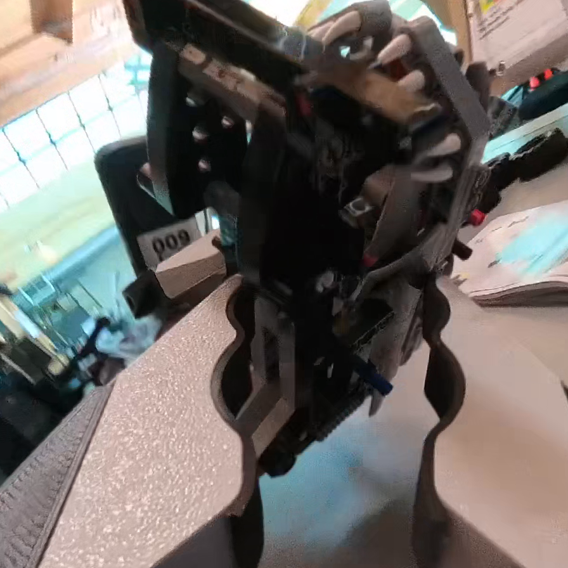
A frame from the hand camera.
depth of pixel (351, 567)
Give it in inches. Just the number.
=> 8.2
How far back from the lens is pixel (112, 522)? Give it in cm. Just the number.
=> 6.9
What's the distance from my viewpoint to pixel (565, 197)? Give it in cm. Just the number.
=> 40.1
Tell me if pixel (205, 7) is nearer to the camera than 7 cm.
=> nope
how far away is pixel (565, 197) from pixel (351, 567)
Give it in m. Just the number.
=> 0.339
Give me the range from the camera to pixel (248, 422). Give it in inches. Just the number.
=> 5.8
